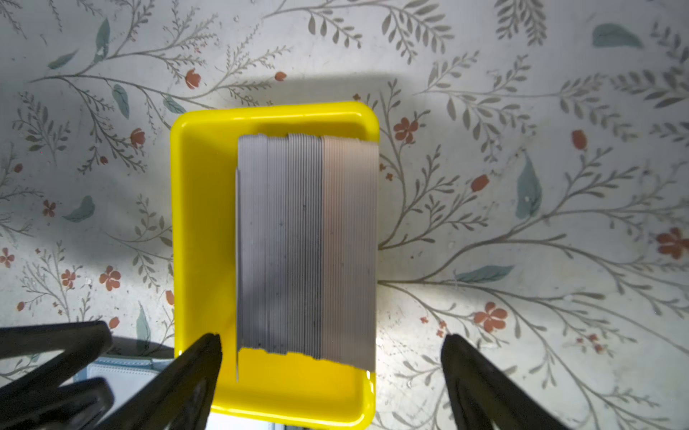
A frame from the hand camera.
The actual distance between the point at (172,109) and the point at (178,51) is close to 34 millimetres.
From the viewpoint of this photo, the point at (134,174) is 163 millimetres away.
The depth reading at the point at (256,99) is 148 millimetres.
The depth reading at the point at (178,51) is 155 millimetres.
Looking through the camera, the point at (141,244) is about 164 millimetres away.
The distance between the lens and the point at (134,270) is 166 millimetres.
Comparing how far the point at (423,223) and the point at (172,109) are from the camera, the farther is the point at (172,109).
